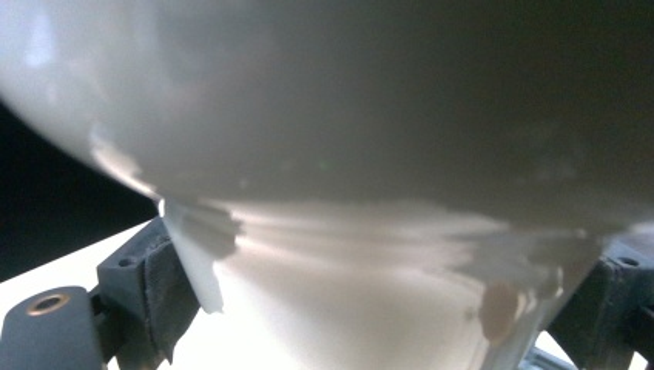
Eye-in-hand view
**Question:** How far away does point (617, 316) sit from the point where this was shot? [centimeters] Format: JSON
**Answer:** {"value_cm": 6.4}

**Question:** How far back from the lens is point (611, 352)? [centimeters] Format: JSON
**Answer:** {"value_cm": 6.6}

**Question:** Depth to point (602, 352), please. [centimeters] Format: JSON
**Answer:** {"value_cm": 6.6}

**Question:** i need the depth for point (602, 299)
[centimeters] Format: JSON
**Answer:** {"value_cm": 6.5}

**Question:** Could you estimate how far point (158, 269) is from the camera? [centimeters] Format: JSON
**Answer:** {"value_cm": 6.7}

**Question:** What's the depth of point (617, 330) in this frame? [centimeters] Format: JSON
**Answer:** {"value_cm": 6.5}

